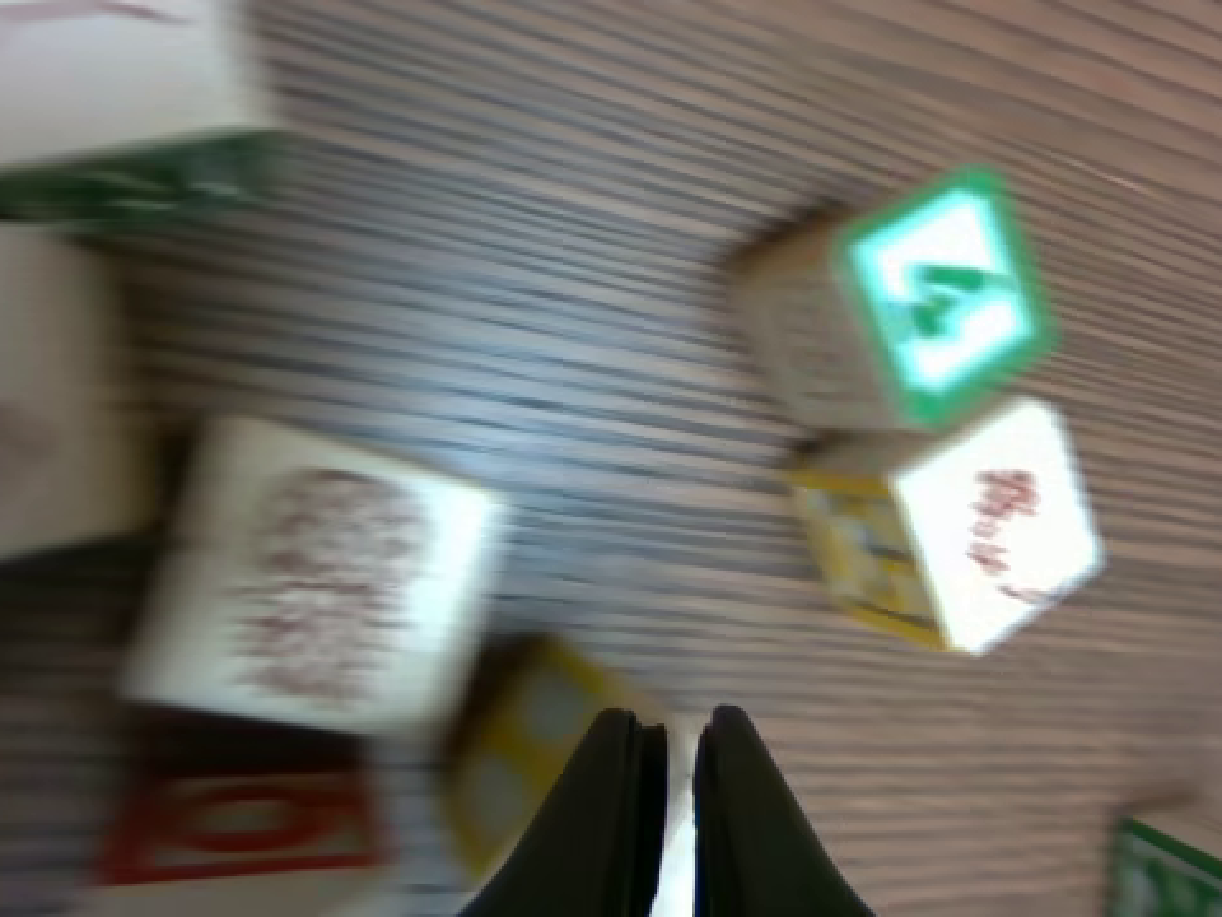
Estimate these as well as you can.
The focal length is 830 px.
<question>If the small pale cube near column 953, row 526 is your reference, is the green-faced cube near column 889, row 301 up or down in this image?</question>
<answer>Up</answer>
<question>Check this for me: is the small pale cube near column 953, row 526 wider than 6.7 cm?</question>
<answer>No</answer>
